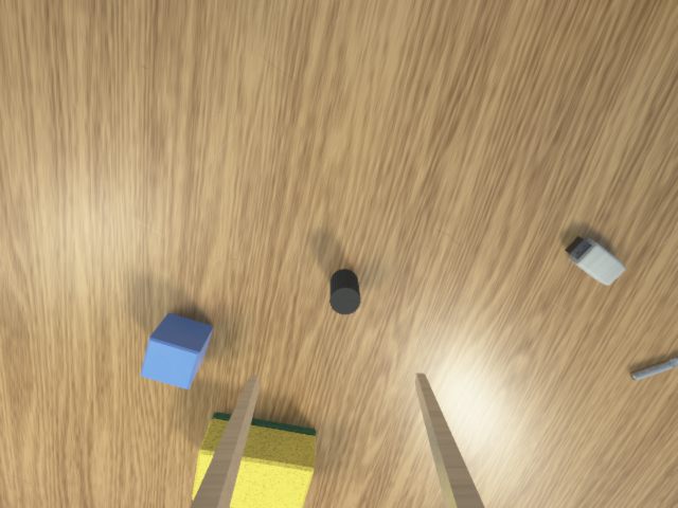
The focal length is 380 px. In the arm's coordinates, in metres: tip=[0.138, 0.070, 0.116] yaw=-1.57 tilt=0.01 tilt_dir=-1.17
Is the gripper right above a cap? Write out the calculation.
Cap: pixel (344, 292)
Going straight down, the gripper lands at: (335, 265)
Gap right in the picture ≈ 0.006 m
Gap up in the picture ≈ -0.006 m
Picture right, in the arm's axes = (cos(yaw), sin(yaw)) = (cos(-1.57), sin(-1.57)) = (0.001, -1.000)
Picture up, in the arm's axes = (-sin(yaw), cos(yaw)) = (1.000, 0.001)
Move = gap right × picture right + gap up × picture up = 0.006 × (0.001, -1.000) + (-0.006) × (1.000, 0.001) = (-0.006, -0.006) m
Target = tip + move = (0.138, 0.070) + (-0.006, -0.006) = (0.132, 0.064) m
Length of the move = √((-0.006)² + (-0.006)²) = 0.008 m
Lined up (within 0.02 m)? 0.008 < 0.02, so yes
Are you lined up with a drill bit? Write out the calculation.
Drill bit: pixel (654, 369)
Going straight down, the gripper lands at: (335, 265)
Gap right in the picture ≈ 0.242 m
Gap up in the picture ≈ -0.089 m
Picture right, in the arm's axes = (cos(yaw), sin(yaw)) = (cos(-1.57), sin(-1.57)) = (0.001, -1.000)
Picture up, in the arm's axes = (-sin(yaw), cos(yaw)) = (1.000, 0.001)
Move = gap right × picture right + gap up × picture up = 0.242 × (0.001, -1.000) + (-0.089) × (1.000, 0.001) = (-0.089, -0.242) m
Target = tip + move = (0.138, 0.070) + (-0.089, -0.242) = (0.049, -0.172) m
Length of the move = √((-0.089)² + (-0.242)²) = 0.258 m
Lined up (within 0.02 m)? 0.258 ≥ 0.02, so no
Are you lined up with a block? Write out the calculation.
Block: pixel (176, 350)
Going straight down, the gripper lands at: (335, 265)
Gap right in the picture ≈ -0.104 m
Gap up in the picture ≈ -0.044 m
Picture right, in the arm's axes = (cos(yaw), sin(yaw)) = (cos(-1.57), sin(-1.57)) = (0.001, -1.000)
Picture up, in the arm's axes = (-sin(yaw), cos(yaw)) = (1.000, 0.001)
Move = gap right × picture right + gap up × picture up = -0.104 × (0.001, -1.000) + (-0.044) × (1.000, 0.001) = (-0.044, 0.104) m
Target = tip + move = (0.138, 0.070) + (-0.044, 0.104) = (0.094, 0.174) m
Length of the move = √((-0.044)² + 0.104²) = 0.113 m
Lined up (within 0.02 m)? 0.113 ≥ 0.02, so no
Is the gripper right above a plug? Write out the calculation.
Plug: pixel (594, 260)
Going straight down, the gripper lands at: (335, 265)
Gap right in the picture ≈ 0.170 m
Gap up in the picture ≈ 0.006 m
Picture right, in the arm's axes = (cos(yaw), sin(yaw)) = (cos(-1.57), sin(-1.57)) = (0.001, -1.000)
Picture up, in the arm's axes = (-sin(yaw), cos(yaw)) = (1.000, 0.001)
Move = gap right × picture right + gap up × picture up = 0.170 × (0.001, -1.000) + 0.006 × (1.000, 0.001) = (0.006, -0.170) m
Target = tip + move = (0.138, 0.070) + (0.006, -0.170) = (0.144, -0.100) m
Length of the move = √(0.006² + (-0.170)²) = 0.170 m
Lined up (within 0.02 m)? 0.170 ≥ 0.02, so no
